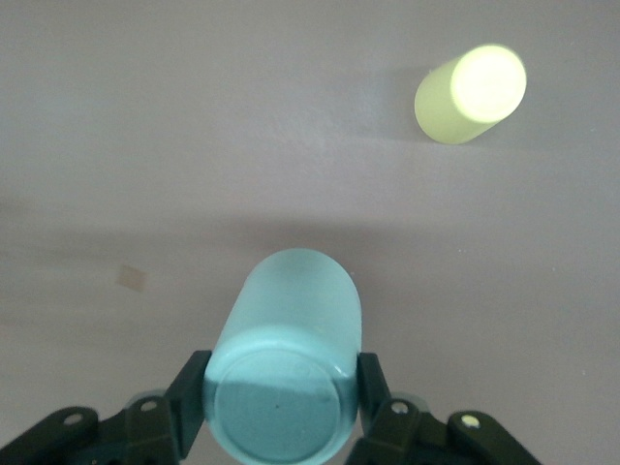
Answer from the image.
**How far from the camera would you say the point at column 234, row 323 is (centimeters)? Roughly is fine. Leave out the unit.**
14

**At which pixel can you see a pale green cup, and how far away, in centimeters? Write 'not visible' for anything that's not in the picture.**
column 287, row 330, 13 cm

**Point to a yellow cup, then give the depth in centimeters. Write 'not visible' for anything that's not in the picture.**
column 472, row 94, 28 cm

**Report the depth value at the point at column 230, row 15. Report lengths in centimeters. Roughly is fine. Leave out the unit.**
36

